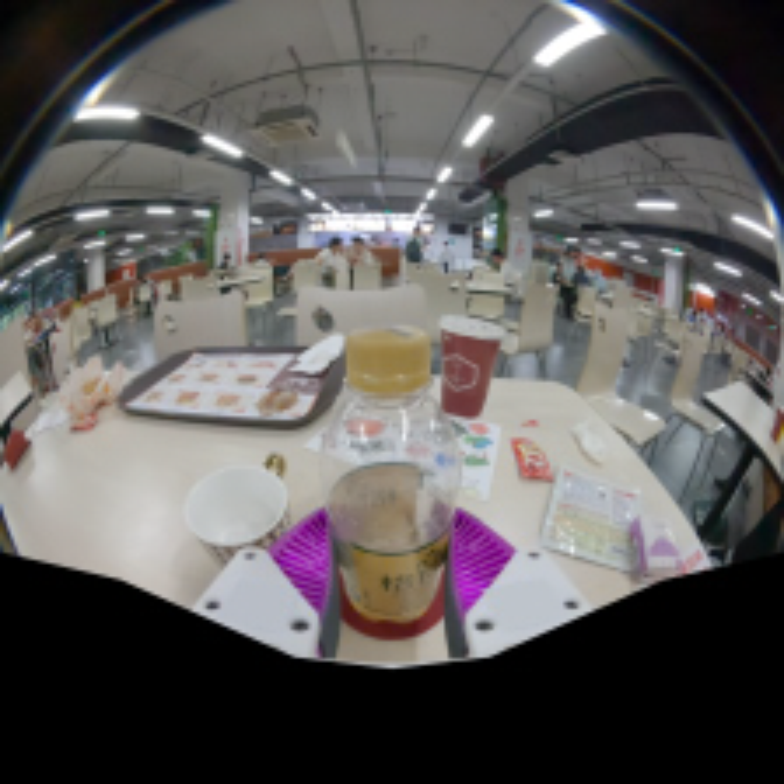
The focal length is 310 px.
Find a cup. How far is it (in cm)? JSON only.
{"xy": [470, 348], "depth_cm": 36.7}
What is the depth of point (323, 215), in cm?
673.6
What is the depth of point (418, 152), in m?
4.714
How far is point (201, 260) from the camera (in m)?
5.790
